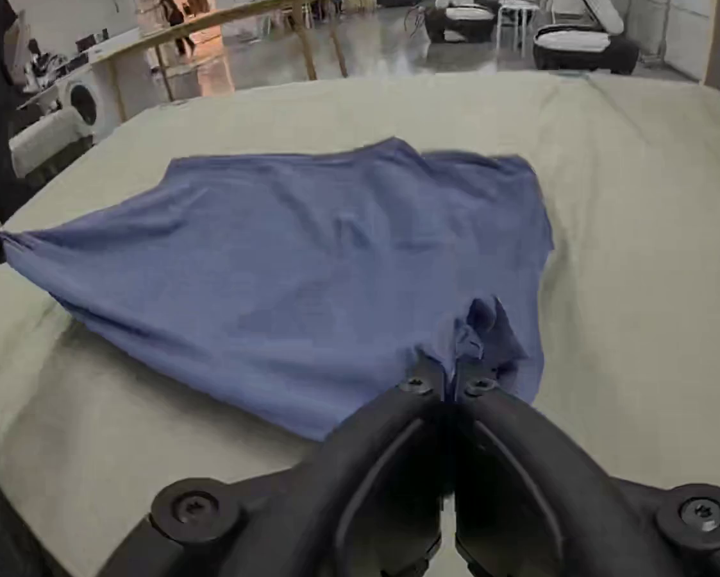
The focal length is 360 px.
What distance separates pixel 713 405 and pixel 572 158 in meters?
0.392

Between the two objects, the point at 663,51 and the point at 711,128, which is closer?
the point at 711,128

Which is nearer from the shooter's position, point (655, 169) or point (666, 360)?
point (666, 360)

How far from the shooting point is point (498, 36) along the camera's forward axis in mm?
2911

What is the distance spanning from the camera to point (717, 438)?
0.538 ft

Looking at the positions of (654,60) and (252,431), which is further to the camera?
(654,60)

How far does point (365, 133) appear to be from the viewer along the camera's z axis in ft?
2.027

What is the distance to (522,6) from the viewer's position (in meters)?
2.071

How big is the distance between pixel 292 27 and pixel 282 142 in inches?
268.37

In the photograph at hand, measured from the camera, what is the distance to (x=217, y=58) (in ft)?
17.470

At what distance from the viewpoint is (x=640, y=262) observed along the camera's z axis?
28.8 centimetres

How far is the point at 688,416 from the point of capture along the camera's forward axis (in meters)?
0.185

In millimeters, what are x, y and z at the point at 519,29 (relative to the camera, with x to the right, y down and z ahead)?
(1315, -2273, 2409)

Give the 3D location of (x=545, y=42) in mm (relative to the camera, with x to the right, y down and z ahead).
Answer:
(1113, -1535, 1702)

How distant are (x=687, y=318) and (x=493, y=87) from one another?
0.697m

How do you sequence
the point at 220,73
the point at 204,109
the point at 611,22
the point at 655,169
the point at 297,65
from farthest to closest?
the point at 220,73
the point at 297,65
the point at 611,22
the point at 204,109
the point at 655,169

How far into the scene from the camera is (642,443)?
190 mm

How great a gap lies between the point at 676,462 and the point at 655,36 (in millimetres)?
3582

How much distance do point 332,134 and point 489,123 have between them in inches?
11.56

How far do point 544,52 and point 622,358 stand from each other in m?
2.342

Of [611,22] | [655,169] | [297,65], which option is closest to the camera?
[655,169]

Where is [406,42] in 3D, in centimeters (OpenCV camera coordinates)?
(40.3, -274.0, 343.0)

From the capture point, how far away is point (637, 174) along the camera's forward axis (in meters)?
0.379
